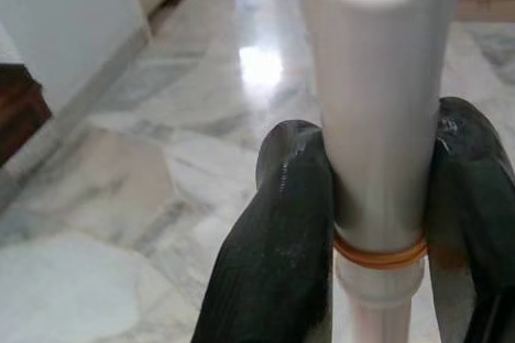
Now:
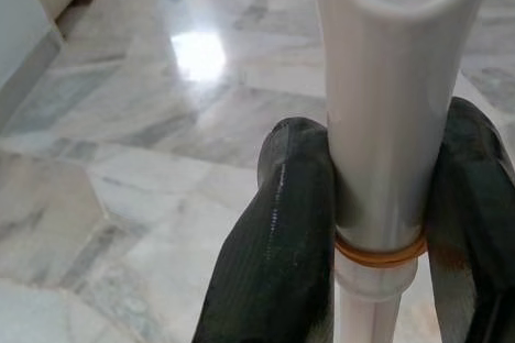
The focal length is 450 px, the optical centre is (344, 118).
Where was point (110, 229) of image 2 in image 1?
[180, 204]
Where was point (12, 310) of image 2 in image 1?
[90, 263]
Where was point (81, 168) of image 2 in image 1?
[159, 148]
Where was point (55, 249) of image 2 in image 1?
[130, 215]
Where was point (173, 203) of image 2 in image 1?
[237, 189]
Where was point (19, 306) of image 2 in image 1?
[96, 260]
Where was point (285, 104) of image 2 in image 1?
hidden
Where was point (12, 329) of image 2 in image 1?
[89, 279]
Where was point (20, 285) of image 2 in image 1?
[98, 242]
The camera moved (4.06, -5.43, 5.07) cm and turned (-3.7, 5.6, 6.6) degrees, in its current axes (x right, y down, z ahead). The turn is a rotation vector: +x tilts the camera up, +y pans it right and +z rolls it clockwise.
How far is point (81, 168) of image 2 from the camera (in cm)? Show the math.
In image 1: (159, 148)
Lens distortion: small
Without the rotation = (159, 148) rotated by (3.7, -5.6, -6.6) degrees = (109, 144)
Shift in x = 109 - 81 = 28 px
Pixels from centre = 109 - 344 = -235 px
Depth = (focal length × move right - pixels from centre × move ahead) / shift = (450 × 4.06 - (-235) × 5.07) / 28 = (1827 - (-1191.45)) / 28 = 3018.45 / 28 = 107.8 cm
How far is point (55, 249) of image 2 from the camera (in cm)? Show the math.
In image 1: (130, 215)
Lens distortion: small
Without the rotation = (130, 215) rotated by (3.7, -5.6, -6.6) degrees = (89, 217)
Shift in x = 89 - 55 = 34 px
Pixels from centre = 89 - 344 = -255 px
Depth = (focal length × move right - pixels from centre × move ahead) / shift = (450 × 4.06 - (-255) × 5.07) / 34 = (1827 - (-1292.85)) / 34 = 3119.85 / 34 = 91.8 cm
